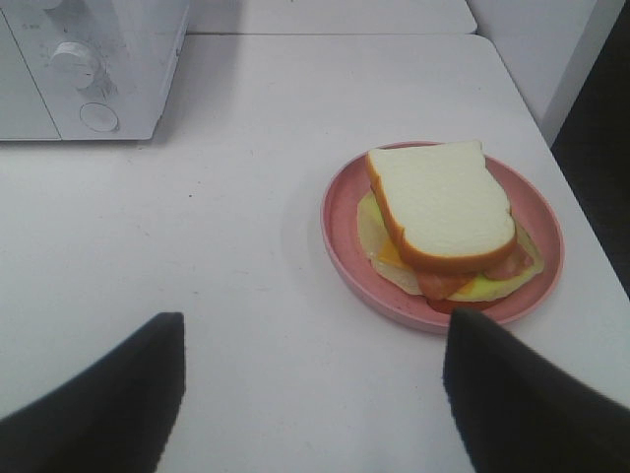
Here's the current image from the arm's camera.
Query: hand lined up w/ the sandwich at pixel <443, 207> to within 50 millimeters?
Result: no
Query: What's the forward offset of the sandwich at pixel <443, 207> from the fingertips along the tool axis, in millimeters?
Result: 280 millimeters
